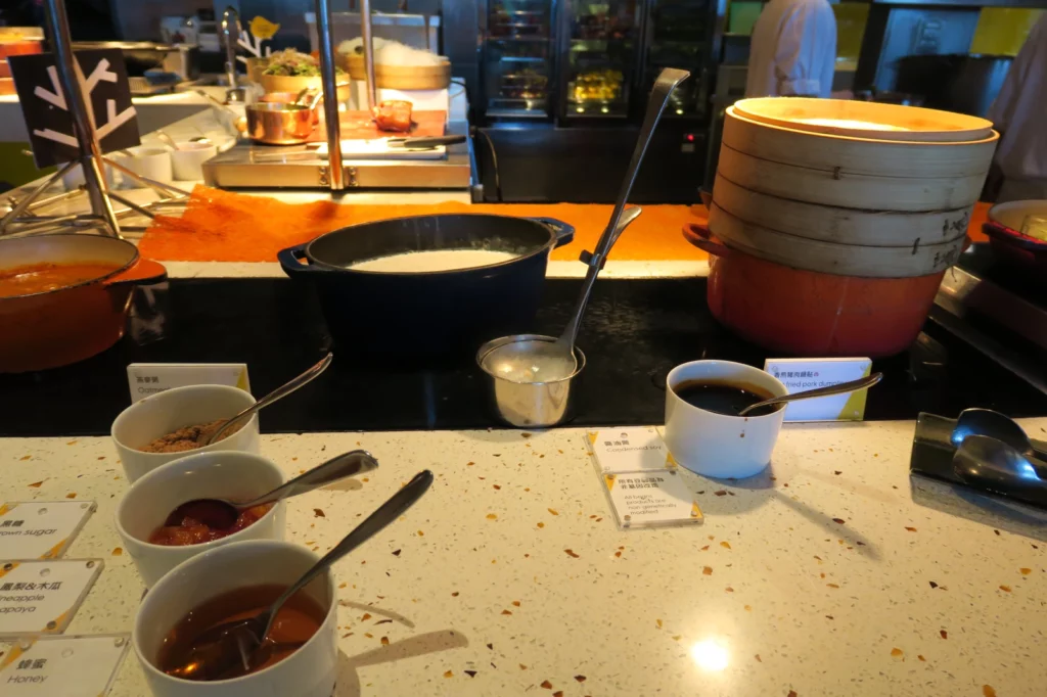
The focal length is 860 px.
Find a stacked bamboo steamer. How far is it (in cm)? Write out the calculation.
Location: (849, 185)
Endpoints: (715, 181), (982, 187)
Apparent span = √((982 - 715)² + (187 - 181)²) = 267 px
True span ≈ 26.7 cm
Distance = focal length · true span / apparent span = 860 · 26.7 / 267 = 86.0 cm
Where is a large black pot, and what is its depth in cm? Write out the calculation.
Location: (428, 294)
Endpoints: (292, 277), (543, 271)
Apparent span = √((543 - 292)² + (277 - 271)²) = 251 px
True span ≈ 26.7 cm
Distance = focal length · true span / apparent span = 860 · 26.7 / 251 = 91.5 cm
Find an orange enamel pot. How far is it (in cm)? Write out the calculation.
Location: (812, 305)
Endpoints: (709, 284), (922, 325)
Apparent span = √((922 - 709)² + (325 - 284)²) = 217 px
True span ≈ 23.3 cm
Distance = focal length · true span / apparent span = 860 · 23.3 / 217 = 92.3 cm
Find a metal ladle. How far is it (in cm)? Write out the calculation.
Location: (560, 351)
Endpoints: (522, 382), (686, 72)
Apparent span = √((686 - 522)² + (382 - 72)²) = 351 px
True span ≈ 35.5 cm
Distance = focal length · true span / apparent span = 860 · 35.5 / 351 = 87.0 cm
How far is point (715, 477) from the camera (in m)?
0.77
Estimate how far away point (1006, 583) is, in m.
0.67
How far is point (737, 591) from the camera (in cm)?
66.0
